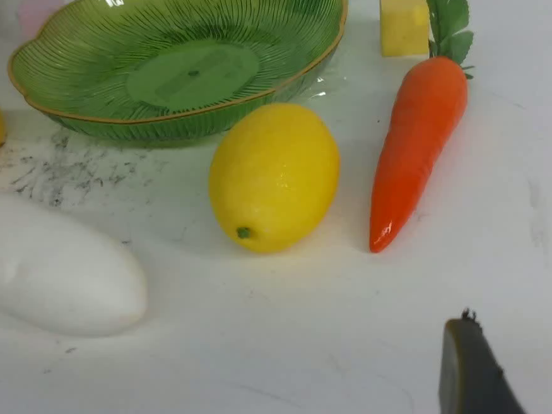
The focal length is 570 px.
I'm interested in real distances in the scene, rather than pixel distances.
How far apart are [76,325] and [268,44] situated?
0.973 ft

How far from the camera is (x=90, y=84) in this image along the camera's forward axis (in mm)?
453

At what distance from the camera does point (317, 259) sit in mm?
294

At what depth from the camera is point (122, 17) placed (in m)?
0.496

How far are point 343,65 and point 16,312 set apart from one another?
0.289 meters

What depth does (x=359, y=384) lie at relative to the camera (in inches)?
9.37

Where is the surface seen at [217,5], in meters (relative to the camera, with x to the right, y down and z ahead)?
(-0.050, -0.174, 0.505)

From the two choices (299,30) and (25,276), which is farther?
(299,30)

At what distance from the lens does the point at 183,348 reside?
10.45 inches

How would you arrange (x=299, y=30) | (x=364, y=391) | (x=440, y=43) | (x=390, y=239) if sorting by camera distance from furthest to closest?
1. (x=299, y=30)
2. (x=440, y=43)
3. (x=390, y=239)
4. (x=364, y=391)

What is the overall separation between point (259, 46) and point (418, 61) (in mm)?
132

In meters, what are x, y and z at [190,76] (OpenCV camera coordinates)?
(-0.067, -0.102, 0.456)

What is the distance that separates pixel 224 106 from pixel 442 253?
0.511ft

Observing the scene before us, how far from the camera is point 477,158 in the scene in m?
0.336

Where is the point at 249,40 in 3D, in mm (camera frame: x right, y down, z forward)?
(-22, -139, 486)

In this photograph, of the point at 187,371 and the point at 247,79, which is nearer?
the point at 187,371

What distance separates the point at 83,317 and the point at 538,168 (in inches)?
9.96

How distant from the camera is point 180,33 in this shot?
0.503 metres

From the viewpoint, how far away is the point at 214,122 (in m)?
0.363

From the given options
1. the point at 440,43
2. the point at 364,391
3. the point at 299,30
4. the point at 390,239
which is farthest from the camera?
the point at 299,30

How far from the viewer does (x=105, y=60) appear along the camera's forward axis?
476mm

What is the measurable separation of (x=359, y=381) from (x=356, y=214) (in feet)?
0.341

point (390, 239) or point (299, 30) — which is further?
point (299, 30)
